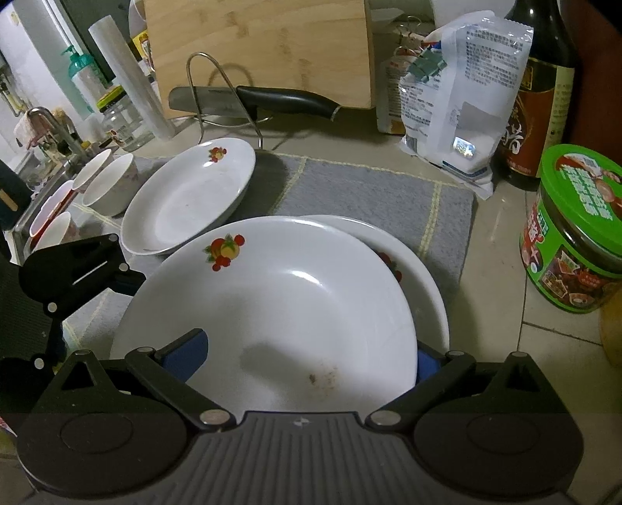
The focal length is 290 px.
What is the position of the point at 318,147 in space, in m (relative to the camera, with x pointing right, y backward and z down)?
(0.020, -0.313, -0.136)

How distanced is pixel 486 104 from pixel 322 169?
17.3 centimetres

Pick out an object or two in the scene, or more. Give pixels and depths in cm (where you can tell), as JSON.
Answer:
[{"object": "grey mat", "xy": [369, 194], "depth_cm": 24.7}, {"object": "cutting board", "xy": [257, 51], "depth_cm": 25.8}, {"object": "knife", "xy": [280, 99], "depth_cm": 26.3}, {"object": "sauce bottle", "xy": [540, 97]}, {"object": "green jar", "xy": [575, 233]}, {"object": "white fruit-print plate", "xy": [272, 311], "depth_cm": 17.1}]

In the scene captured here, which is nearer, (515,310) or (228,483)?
(228,483)

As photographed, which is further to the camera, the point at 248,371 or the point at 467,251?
the point at 467,251

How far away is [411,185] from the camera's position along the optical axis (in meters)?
0.238

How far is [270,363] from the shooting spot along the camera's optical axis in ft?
0.514

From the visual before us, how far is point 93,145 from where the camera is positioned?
57.7 cm

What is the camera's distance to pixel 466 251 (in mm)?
190

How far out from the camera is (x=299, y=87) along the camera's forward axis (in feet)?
0.872

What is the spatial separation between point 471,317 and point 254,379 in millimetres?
143

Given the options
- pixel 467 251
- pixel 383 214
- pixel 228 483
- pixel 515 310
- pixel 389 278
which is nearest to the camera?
pixel 228 483

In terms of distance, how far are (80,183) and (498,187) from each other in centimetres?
66.4

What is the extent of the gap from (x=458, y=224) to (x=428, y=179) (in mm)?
57

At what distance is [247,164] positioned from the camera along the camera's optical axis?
29.3cm

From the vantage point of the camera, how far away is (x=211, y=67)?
0.298m

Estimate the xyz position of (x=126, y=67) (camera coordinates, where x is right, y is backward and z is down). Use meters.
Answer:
(-0.306, -0.347, -0.346)

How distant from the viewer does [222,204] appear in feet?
0.971
